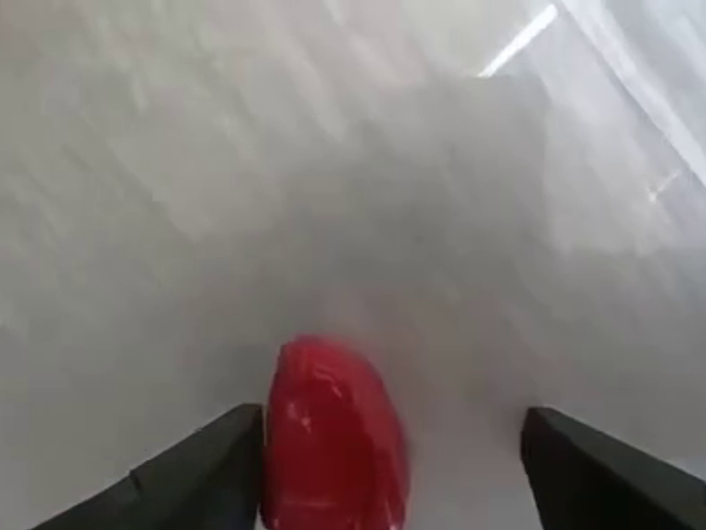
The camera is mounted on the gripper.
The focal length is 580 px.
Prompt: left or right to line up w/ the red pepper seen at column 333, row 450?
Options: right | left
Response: left

